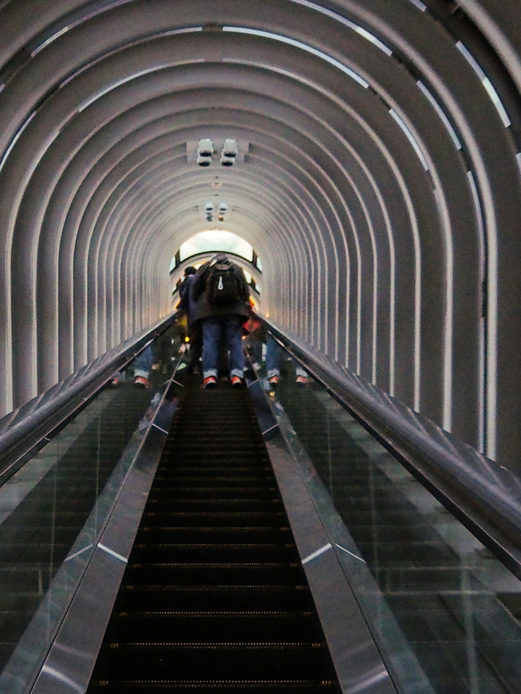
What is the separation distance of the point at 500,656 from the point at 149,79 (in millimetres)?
18530

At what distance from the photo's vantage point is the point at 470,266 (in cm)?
1579

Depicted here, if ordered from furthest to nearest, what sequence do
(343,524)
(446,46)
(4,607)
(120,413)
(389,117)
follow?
1. (389,117)
2. (446,46)
3. (120,413)
4. (343,524)
5. (4,607)

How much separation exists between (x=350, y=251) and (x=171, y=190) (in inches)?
438

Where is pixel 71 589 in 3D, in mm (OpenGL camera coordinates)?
(-881, -1130, -6153)

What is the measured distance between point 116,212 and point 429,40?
19.5m

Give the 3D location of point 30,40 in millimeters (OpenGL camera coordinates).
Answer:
(-2425, 3221, -14073)

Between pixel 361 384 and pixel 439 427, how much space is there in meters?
2.04

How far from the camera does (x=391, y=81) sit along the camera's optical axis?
16.1 metres

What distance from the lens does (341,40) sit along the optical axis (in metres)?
16.2

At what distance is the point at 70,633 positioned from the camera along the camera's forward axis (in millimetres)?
5610

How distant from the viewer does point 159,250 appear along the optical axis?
48001 millimetres

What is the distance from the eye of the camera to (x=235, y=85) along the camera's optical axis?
21.2 metres

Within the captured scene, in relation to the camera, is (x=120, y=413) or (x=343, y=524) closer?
(x=343, y=524)

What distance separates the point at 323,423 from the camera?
357 inches

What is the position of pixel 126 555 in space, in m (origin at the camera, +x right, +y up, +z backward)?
(-0.78, -1.21, -7.71)

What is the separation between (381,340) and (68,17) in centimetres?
869

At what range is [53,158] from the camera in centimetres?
2126

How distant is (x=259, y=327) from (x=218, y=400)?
1.53 metres

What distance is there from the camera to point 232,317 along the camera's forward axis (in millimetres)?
20338

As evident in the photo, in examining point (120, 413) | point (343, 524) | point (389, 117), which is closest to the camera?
point (343, 524)

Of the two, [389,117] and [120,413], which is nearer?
[120,413]
